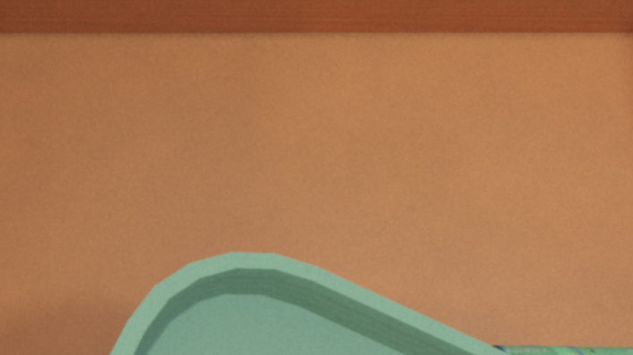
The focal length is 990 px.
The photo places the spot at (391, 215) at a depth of 46.8 cm.
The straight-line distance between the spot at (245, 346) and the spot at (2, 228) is 19.2 cm.
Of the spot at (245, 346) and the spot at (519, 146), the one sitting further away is the spot at (519, 146).
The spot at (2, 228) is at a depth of 46.1 cm.
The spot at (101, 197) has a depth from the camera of 46.9 cm.
